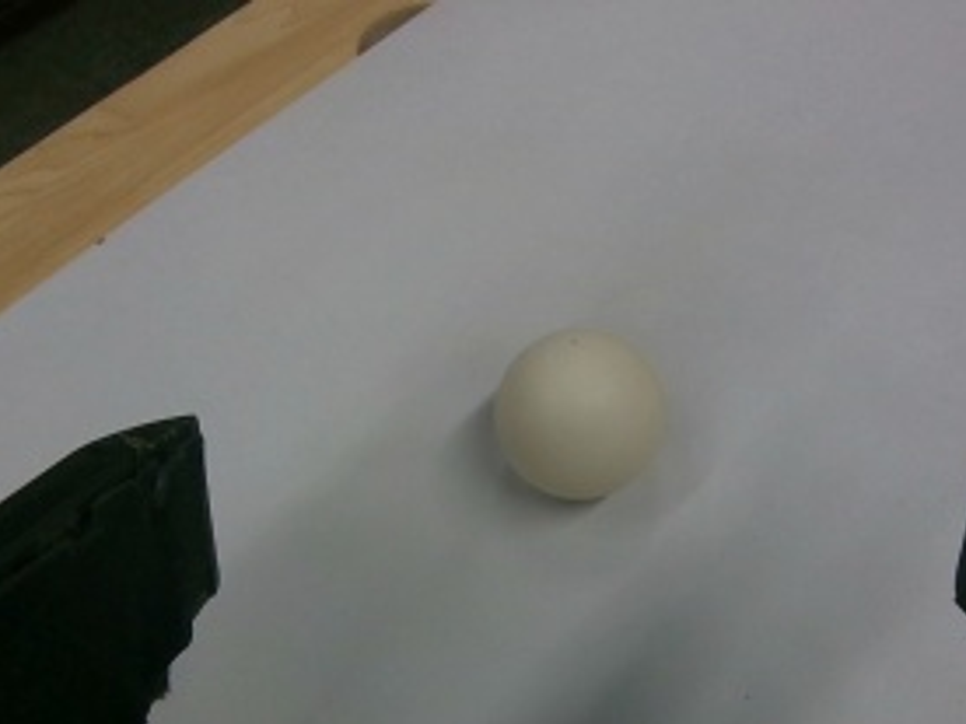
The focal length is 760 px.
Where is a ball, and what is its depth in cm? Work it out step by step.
Location: (579, 417)
Opposite edges: (518, 356), (639, 477)
Size in the image = √((639 - 518)² + (477 - 356)²) = 171 px
Actual size ≈ 4.0 cm
Depth = focal length · actual size / size in the image = 760 · 4.0 / 171 = 17.8 cm
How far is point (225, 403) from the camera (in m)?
0.217
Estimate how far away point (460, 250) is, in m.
0.235
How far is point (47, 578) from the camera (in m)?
0.062
